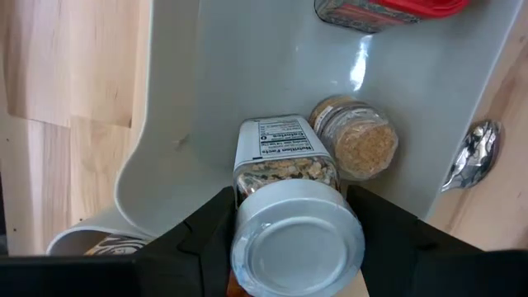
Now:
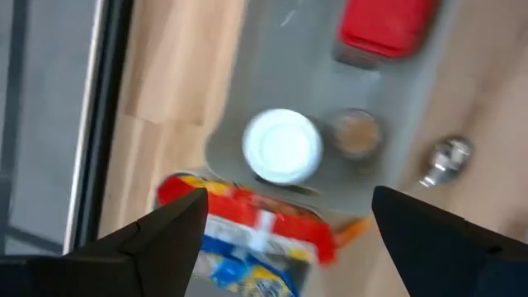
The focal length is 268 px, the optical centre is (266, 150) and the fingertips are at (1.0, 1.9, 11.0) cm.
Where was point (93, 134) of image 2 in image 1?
out of view
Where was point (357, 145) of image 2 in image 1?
[367, 165]
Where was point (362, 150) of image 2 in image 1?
[373, 170]
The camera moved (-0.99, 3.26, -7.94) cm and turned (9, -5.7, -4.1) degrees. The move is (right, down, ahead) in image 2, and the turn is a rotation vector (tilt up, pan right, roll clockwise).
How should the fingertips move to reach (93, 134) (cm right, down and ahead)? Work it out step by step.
Match in image 1: out of view, so can't triangulate
Depth ≈ 27.8 cm
Right of the camera ≈ -18.1 cm
Down from the camera ≈ -1.8 cm
From the fingertips = (right, down, depth) − fingertips = (-18.1, -1.8, 27.8) − (1.0, 1.9, 11.0) = (-19.1, -3.7, 16.8) cm
Between the fingers? no
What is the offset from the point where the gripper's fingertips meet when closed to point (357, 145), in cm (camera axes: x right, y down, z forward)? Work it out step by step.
Match in image 1: (367, 165)
Lens distortion: small
With the camera's turn undone = (367, 165) rotated by (-9, 5.7, 4.1) degrees = (399, 218)
Parallax in y = 218 − 145 = 73 px
Pixels from centre = 218 − 150 = 68 px
Depth = (focal length × move down − pixels from centre × move ahead) / parallax = (268 × 3.26 − 68 × (-7.94)) / 73 = (873.68 − (-539.92)) / 73 = 1413.6 / 73 = 19.4 cm
Right of the camera = (x − centre x) × depth / focal length = (357 − 266) × 19.4 / 268 = 6.6 cm
Down from the camera = (y − centre y) × depth / focal length = (145 − 150) × 19.4 / 268 = -0.4 cm
From the fingertips = (right, down, depth) − fingertips = (6.6, -0.4, 19.4) − (1.0, 1.9, 11.0) = (5.6, -2.3, 8.4) cm
Between the fingers? no
